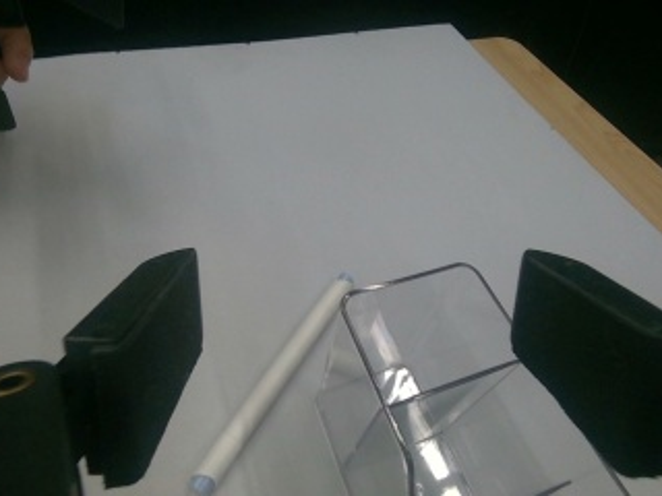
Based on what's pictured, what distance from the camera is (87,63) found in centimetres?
40.7

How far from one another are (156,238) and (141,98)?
0.162 meters

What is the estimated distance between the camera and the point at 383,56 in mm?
489

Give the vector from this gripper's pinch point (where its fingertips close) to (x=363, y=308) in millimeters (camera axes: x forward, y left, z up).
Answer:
(67, -10, -18)

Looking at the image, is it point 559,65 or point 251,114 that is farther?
point 559,65

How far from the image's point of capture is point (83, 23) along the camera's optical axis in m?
0.438

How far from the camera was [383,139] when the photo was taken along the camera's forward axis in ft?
1.316

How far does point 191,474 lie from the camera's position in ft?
0.713

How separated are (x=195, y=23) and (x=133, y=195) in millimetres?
279

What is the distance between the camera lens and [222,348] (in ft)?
0.851

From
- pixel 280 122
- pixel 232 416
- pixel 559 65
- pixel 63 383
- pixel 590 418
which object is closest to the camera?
pixel 63 383

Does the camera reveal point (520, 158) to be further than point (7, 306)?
Yes

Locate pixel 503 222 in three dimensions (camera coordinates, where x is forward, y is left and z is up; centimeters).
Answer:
(35.8, -13.4, 2.0)

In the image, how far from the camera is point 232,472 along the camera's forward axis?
22.1 cm

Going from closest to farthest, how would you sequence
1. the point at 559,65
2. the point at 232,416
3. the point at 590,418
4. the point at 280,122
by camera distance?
1. the point at 590,418
2. the point at 232,416
3. the point at 280,122
4. the point at 559,65

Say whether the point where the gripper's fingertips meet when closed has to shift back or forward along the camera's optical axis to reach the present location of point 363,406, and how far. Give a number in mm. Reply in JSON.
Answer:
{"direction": "forward", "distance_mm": 61}

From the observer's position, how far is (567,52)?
1.481 meters

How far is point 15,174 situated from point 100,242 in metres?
0.095

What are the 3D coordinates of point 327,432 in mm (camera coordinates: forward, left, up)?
(239, 2, -99)

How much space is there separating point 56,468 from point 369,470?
17.3cm

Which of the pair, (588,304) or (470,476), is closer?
(588,304)

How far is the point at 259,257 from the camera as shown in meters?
0.303

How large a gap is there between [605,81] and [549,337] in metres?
1.842

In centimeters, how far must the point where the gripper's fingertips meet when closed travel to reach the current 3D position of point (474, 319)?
9.7

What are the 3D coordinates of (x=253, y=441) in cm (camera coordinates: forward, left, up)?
(23.2, 4.1, -10.1)

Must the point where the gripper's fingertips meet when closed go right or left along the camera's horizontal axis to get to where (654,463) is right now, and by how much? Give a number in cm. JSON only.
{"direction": "right", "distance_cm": 4.7}
